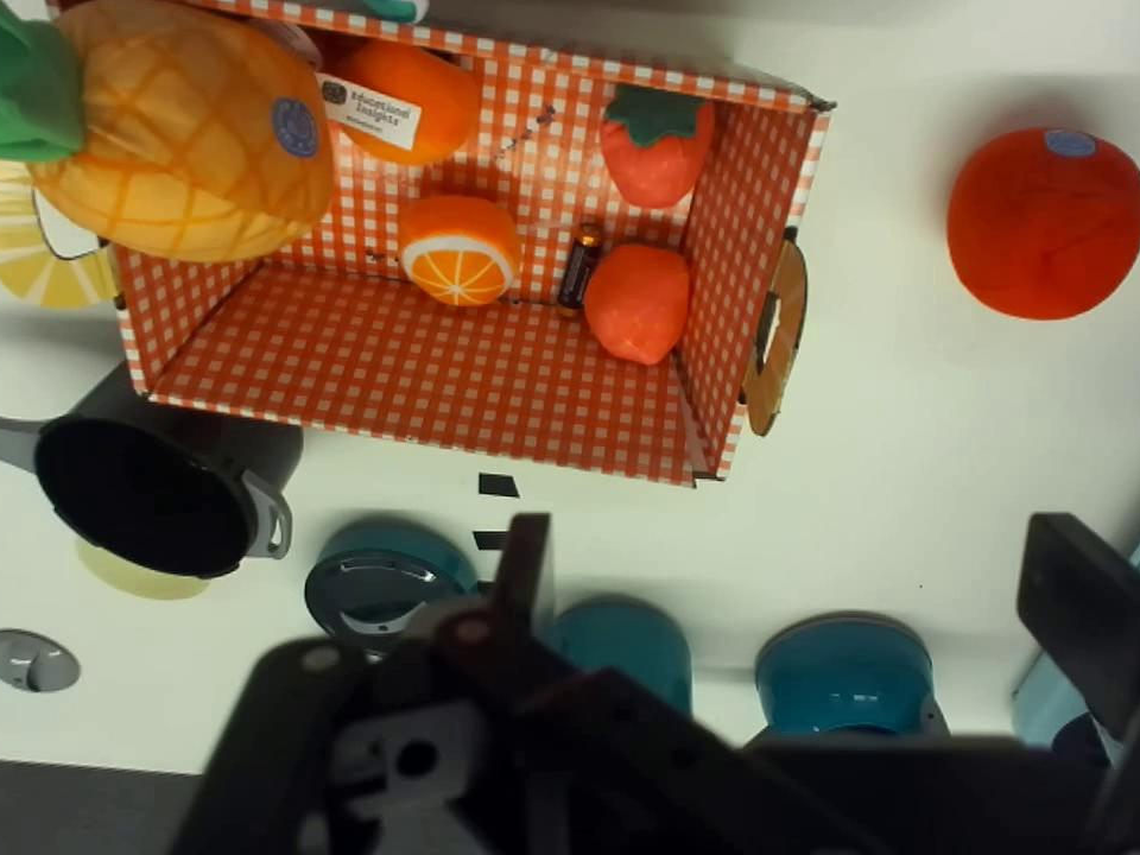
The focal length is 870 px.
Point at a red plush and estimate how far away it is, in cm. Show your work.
Location: (1046, 223)
Opposite edges: (1046, 127), (1046, 320)
Span in the image = 320 − 127 = 193 px
True span ≈ 7.9 cm
Depth = focal length × true span ÷ span in the image = 870 × 7.9 ÷ 193 = 35.6 cm
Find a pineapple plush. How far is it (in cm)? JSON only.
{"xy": [194, 130], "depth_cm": 26.2}
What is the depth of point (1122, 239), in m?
0.347
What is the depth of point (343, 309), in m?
0.430
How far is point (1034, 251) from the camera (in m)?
0.353
